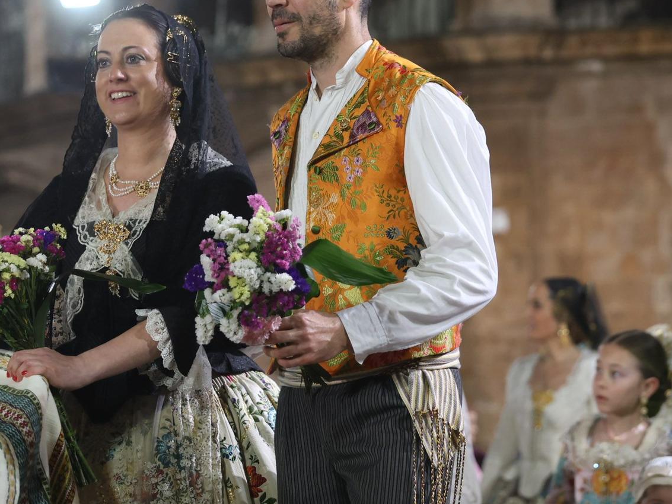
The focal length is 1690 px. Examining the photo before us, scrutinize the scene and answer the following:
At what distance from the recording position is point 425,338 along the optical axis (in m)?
3.89

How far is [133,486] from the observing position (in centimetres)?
473

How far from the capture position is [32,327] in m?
4.60

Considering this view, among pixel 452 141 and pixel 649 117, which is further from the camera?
pixel 649 117

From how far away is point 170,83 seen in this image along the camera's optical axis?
191 inches

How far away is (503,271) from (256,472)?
37.2 feet

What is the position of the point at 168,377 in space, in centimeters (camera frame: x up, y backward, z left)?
(-34, -468, 46)

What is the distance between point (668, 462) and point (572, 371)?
3.43m

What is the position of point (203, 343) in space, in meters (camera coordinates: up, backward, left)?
(-0.21, -3.99, 0.31)

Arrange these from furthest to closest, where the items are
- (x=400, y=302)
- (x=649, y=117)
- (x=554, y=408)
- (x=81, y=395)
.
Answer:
(x=649, y=117)
(x=554, y=408)
(x=81, y=395)
(x=400, y=302)

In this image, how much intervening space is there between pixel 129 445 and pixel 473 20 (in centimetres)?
1219

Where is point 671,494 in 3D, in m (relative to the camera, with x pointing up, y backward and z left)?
(-0.83, -5.82, -1.15)

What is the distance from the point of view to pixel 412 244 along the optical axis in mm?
4069

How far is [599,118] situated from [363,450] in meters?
12.4

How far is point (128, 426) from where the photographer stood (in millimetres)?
4789

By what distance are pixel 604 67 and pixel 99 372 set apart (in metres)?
12.2

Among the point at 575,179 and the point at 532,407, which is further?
the point at 575,179

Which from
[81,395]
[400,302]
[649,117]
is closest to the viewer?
[400,302]

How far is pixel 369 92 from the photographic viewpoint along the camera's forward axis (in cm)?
417

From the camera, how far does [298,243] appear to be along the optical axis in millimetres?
3847

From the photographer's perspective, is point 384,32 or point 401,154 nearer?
point 401,154

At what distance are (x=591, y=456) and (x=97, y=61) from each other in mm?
3592

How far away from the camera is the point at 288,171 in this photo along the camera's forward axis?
440 centimetres
